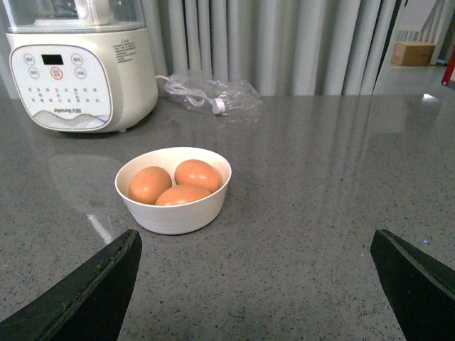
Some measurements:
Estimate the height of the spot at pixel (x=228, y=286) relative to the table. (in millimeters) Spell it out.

zero millimetres

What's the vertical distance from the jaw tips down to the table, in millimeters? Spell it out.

one hundred twenty-one millimetres

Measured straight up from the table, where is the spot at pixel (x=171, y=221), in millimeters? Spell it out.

twenty-seven millimetres

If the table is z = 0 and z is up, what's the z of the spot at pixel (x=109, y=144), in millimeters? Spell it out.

zero millimetres

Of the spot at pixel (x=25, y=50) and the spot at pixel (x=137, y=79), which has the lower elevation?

the spot at pixel (x=137, y=79)

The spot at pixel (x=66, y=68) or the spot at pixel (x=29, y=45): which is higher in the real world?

the spot at pixel (x=29, y=45)

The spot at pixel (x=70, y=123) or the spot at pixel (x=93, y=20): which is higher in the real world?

the spot at pixel (x=93, y=20)

